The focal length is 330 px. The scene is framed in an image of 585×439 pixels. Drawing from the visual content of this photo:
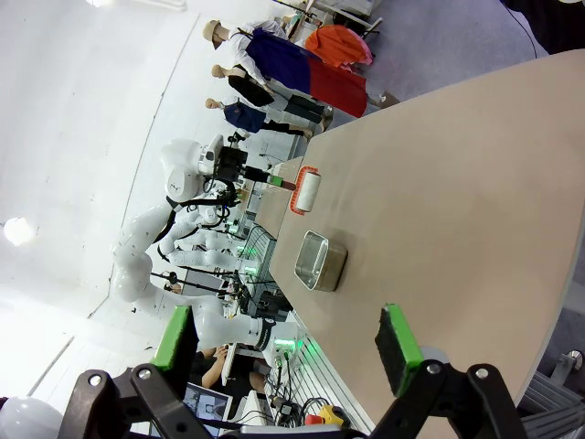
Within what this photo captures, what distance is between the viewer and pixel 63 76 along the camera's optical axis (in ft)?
12.423

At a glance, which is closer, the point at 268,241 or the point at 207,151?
the point at 207,151

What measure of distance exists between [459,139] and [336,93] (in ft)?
7.493

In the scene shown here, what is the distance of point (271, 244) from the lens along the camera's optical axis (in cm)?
232.8

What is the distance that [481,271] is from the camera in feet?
1.240

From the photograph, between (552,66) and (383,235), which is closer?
(552,66)

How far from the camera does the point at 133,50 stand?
403.6 centimetres

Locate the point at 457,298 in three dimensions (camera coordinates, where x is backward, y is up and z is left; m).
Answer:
(-0.404, -0.101, -0.222)

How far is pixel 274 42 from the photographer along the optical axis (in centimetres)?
229.8

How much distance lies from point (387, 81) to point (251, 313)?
2.460 m

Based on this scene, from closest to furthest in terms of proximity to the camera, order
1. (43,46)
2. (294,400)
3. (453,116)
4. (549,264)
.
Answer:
(549,264)
(453,116)
(294,400)
(43,46)

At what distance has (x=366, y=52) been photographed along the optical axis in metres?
3.210

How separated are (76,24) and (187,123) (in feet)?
8.626

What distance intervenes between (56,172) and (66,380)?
302.2 cm

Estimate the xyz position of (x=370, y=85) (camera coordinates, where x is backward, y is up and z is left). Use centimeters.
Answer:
(-332.6, 151.6, -83.1)

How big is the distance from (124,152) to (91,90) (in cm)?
114.0

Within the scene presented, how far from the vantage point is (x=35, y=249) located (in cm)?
405.9

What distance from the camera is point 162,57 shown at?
4178 mm

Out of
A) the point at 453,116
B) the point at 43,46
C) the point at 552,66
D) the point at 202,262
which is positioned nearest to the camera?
the point at 552,66

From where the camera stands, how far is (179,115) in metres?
4.438

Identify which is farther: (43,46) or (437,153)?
(43,46)

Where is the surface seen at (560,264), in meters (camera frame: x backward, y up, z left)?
(-0.267, -0.043, -0.282)

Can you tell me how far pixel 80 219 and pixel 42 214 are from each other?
0.708m
